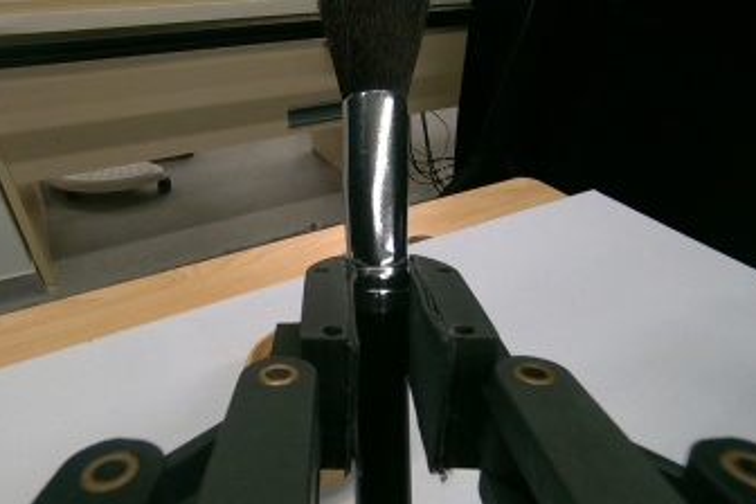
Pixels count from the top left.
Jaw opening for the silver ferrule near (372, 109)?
~1.1 centimeters.
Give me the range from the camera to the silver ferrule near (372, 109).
~8.8 centimeters.
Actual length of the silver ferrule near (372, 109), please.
~3.9 centimeters.
